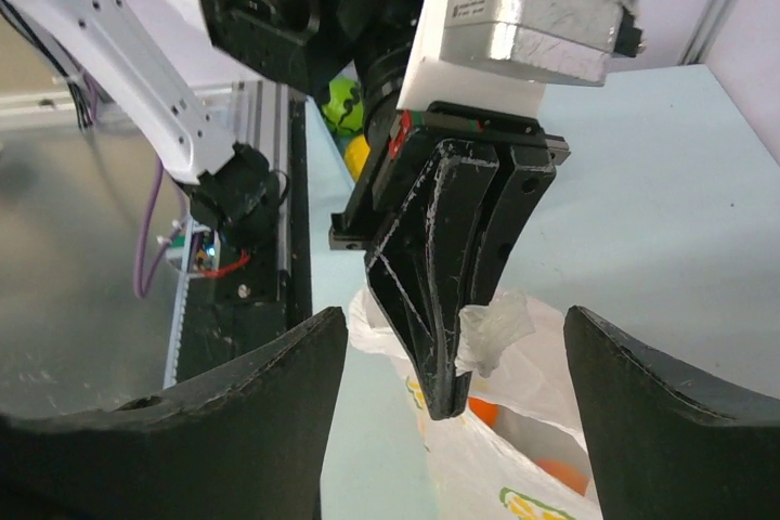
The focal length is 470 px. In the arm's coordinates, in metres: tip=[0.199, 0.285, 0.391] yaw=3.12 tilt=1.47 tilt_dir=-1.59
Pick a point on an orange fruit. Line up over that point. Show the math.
Orange fruit: pixel (569, 470)
Going straight down, the gripper lands at: (447, 381)
Offset right in the image ≈ 0.130 m
Offset up in the image ≈ 0.013 m, after correcting for the viewing angle (in raw pixels, the point is below the landing spot)
Image right, in the arm's axes = (cos(yaw), sin(yaw)) = (cos(3.12), sin(3.12)) = (-1.000, 0.022)
Image up, in the arm's axes = (-sin(yaw), cos(yaw)) = (-0.022, -1.000)
Move = offset right * image right + offset up * image up = 0.130 * (-1.000, 0.022) + 0.013 * (-0.022, -1.000) = (-0.130, -0.010) m
Goal = tip + move = (0.199, 0.285) + (-0.130, -0.010) = (0.069, 0.275) m
Length of the move = sqrt((-0.130)^2 + (-0.010)^2) = 0.130 m
Lined up to begin with (within 0.02 m)? 0.130 >= 0.02, so no
